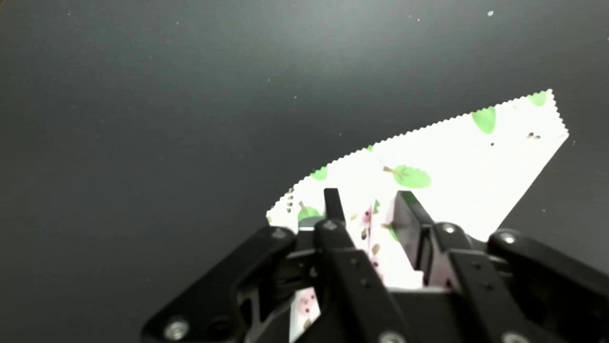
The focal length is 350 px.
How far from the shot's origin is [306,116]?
7.56 inches

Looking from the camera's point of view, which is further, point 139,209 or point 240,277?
point 139,209

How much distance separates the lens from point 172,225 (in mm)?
201

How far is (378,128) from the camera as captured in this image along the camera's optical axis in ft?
0.619

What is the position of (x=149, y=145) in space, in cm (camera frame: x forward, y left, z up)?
(20.1, 9.0, 1.6)

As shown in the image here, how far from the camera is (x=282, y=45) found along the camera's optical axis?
7.55 inches

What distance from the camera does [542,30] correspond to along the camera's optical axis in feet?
0.588

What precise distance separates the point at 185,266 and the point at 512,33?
0.218m

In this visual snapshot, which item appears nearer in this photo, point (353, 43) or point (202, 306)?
point (202, 306)

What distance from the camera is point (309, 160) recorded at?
19.3cm

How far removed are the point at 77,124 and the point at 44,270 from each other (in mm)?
90

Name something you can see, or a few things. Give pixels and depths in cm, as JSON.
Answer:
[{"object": "cloth", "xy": [466, 167], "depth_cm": 18.3}]

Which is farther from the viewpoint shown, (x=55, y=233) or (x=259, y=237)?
(x=55, y=233)

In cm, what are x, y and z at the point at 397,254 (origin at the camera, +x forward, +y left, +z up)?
(18.2, -4.7, -4.2)

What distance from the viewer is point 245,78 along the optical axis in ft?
0.637

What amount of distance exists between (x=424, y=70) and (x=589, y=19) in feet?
0.277

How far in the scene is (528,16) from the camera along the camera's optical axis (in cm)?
18.0

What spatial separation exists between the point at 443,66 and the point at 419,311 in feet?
0.458
